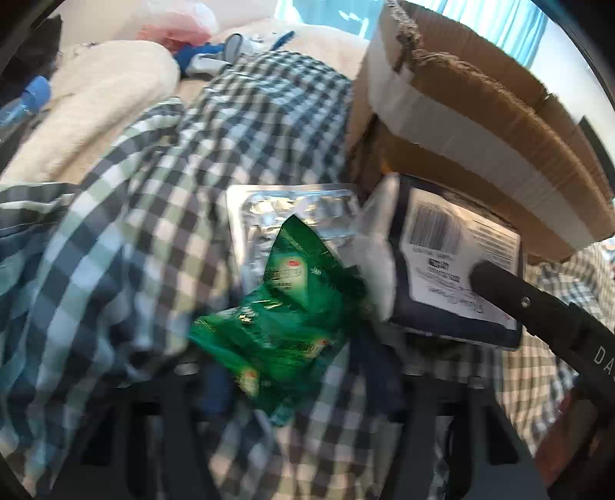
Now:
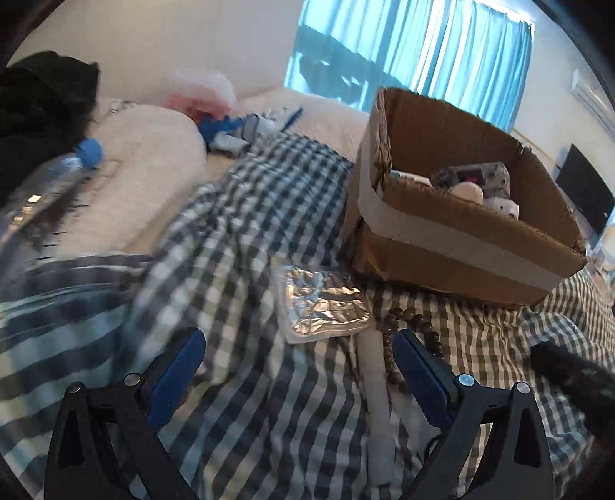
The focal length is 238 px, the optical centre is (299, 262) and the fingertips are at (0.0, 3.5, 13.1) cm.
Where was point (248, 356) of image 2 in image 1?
[213, 315]
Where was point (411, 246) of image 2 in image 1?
[445, 159]
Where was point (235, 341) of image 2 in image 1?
[194, 297]
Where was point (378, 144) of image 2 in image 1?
[399, 21]
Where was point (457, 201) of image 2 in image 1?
[516, 102]
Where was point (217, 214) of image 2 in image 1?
[181, 128]
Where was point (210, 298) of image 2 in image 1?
[161, 234]
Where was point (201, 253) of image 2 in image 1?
[152, 175]
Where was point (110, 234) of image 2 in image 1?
[29, 166]
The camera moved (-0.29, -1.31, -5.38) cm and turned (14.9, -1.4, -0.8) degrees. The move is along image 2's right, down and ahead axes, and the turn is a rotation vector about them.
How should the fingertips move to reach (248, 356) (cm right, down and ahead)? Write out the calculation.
Match in image 1: (213, 315)
Lens distortion: small
Without the rotation = (213, 315) rotated by (-14.9, 1.4, 0.8) degrees = (210, 383)
Disparity in x = 210 - 248 = -38 px
Pixels from centre = 210 - 299 = -89 px
Depth = (focal length * move right - pixels from centre * move ahead) / disparity = (238 * (-0.29) - (-89) * (-5.38)) / (-38) = (-69.02 - 478.82) / (-38) = -547.84 / (-38) = 14.4 cm
Right of the camera ~ -3.4 cm
Down from the camera ~ 6.2 cm
Offset = (right, down, depth) - fingertips = (-3.4, 6.2, 14.4) - (0.0, 3.5, 13.1) = (-3.4, 2.7, 1.3) cm
Between the fingers? no
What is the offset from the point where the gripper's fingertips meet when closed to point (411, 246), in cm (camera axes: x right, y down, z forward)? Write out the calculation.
Match in image 1: (445, 159)
Lens distortion: too large to triangulate
Depth ~ 16.5 cm
Right of the camera ~ 8.4 cm
Down from the camera ~ -1.2 cm
Offset = (right, down, depth) - fingertips = (8.4, -1.2, 16.5) - (0.0, 3.5, 13.1) = (8.4, -4.7, 3.4) cm
Between the fingers? no
